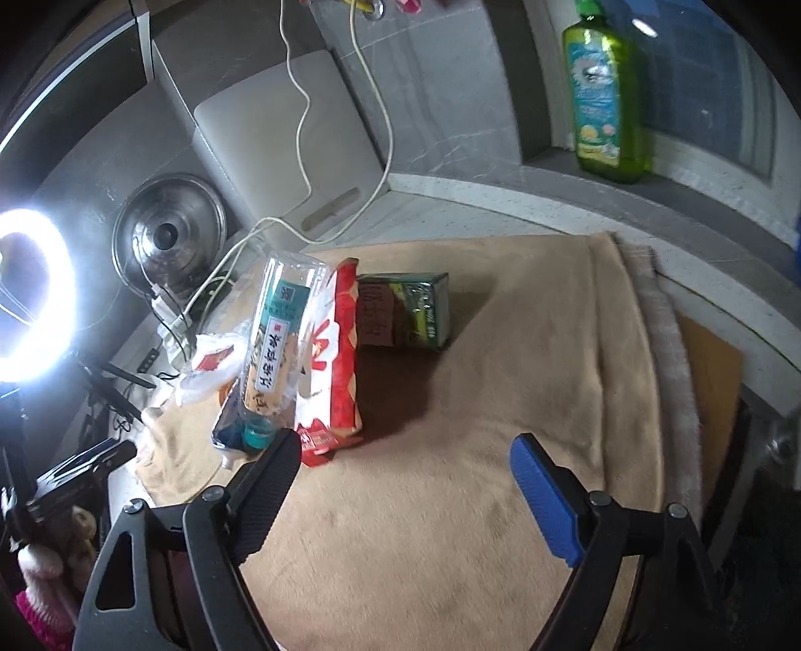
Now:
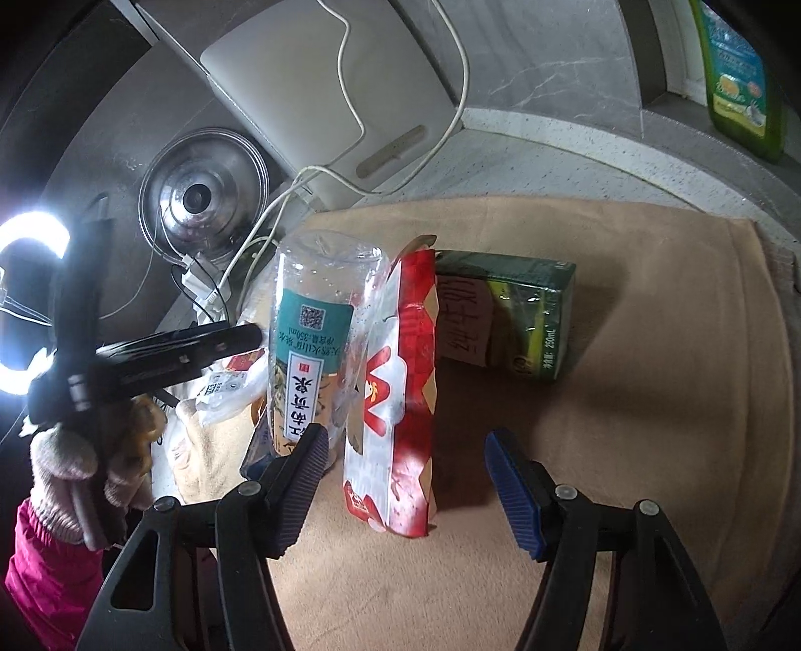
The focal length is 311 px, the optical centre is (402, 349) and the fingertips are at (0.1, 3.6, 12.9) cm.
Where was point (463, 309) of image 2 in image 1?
[374, 305]
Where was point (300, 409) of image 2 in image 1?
[269, 361]
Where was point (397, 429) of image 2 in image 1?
[334, 363]
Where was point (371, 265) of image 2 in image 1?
[319, 269]
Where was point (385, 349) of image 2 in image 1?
[325, 321]
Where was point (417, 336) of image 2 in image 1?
[345, 309]
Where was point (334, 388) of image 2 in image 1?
[293, 346]
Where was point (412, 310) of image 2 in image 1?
[342, 295]
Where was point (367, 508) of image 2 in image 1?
[313, 444]
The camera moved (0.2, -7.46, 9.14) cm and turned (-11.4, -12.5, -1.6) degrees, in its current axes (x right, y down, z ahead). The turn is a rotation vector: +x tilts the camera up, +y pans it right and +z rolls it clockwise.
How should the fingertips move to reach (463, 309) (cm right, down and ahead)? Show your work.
In image 1: (374, 305)
Lens distortion: small
Corrected for the turn = (374, 305) rotated by (11.4, 12.5, 1.6) degrees = (445, 239)
Parallax in y = 239 − 309 = -70 px
Pixels from centre = 239 − 349 = -110 px
Depth = (focal length × move down − pixels from centre × move ahead) ÷ parallax = (311 × (-7.46) − (-110) × 9.14) ÷ (-70) = (-2320.06 − (-1005.4)) ÷ (-70) = -1314.66 ÷ (-70) = 18.8 cm
Right of the camera = (x − centre x) × depth ÷ focal length = (463 − 402) × 18.8 ÷ 311 = 3.7 cm
Down from the camera = (y − centre y) × depth ÷ focal length = (309 − 349) × 18.8 ÷ 311 = -2.4 cm
Offset = (right, down, depth) − fingertips = (3.7, -2.4, 18.8) − (0.1, 3.6, 12.9) = (3.6, -6.0, 5.9) cm
Is that point where the fingertips would close? no
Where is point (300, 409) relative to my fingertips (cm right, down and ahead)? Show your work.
In image 1: (269, 361)
Lens distortion: small
Corrected for the turn = (269, 361) rotated by (11.4, 12.5, 1.6) degrees = (343, 297)
Parallax in y = 297 − 409 = -112 px
Pixels from centre = 297 − 349 = -52 px
Depth = (focal length × move down − pixels from centre × move ahead) ÷ parallax = (311 × (-7.46) − (-52) × 9.14) ÷ (-112) = (-2320.06 − (-475.28)) ÷ (-112) = -1844.78 ÷ (-112) = 16.5 cm
Right of the camera ≈ -5.7 cm
Down from the camera ≈ 3.3 cm
Offset = (right, down, depth) − fingertips = (-5.7, 3.3, 16.5) − (0.1, 3.6, 12.9) = (-5.8, -0.3, 3.6) cm
Is that point where the fingertips would close? no
